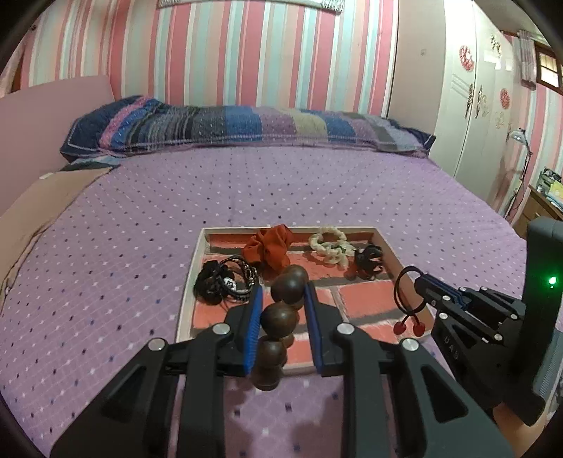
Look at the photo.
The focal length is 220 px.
> Tell me which of the point at (x=367, y=100) and the purple dotted bedspread @ (x=123, y=247) sits nearer to the lens.
(1) the point at (x=367, y=100)
(2) the purple dotted bedspread @ (x=123, y=247)
2
> Give me the range from the camera to the cream scrunchie @ (x=331, y=245).
(1) 158.5 centimetres
(2) 38.1 centimetres
(3) 77.7 centimetres
2
> Guess how far the black clip @ (x=369, y=261) is from the lens.
(1) 16.0 centimetres
(2) 32.7 centimetres
(3) 7.8 centimetres
2
> Is the distance from the camera to the long striped pillow @ (x=246, y=127) greater than the distance to the orange scrunchie @ (x=271, y=247)?
(1) Yes
(2) No
1
> Along the viewing direction, how far away is the point at (x=302, y=172)?
(1) 129.1 centimetres
(2) 239.8 centimetres
(3) 69.5 centimetres
3
> Check if the point at (x=181, y=76) is closer to camera than the point at (x=331, y=209).
(1) Yes
(2) No
2
